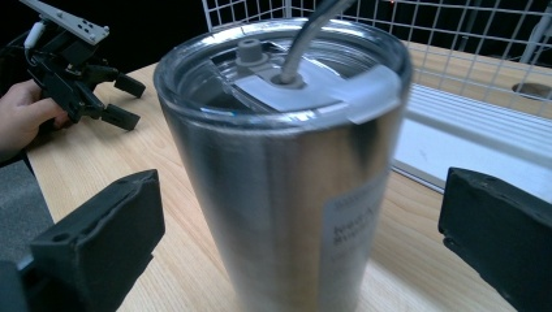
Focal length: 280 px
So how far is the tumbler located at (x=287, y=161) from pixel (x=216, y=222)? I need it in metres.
0.051m
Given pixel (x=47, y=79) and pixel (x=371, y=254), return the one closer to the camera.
pixel (x=371, y=254)
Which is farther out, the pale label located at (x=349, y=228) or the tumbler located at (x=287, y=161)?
the pale label
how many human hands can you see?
just one
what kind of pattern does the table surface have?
light wood grain
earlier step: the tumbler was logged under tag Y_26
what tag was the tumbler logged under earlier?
it was logged under tag Y_26.
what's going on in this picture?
a shiny metal tumbler with a clear lid and a straw stands on a wooden table between two dark gripper fingers, with a hand and another black gripper off to the left.
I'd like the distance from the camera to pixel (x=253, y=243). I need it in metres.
0.107m
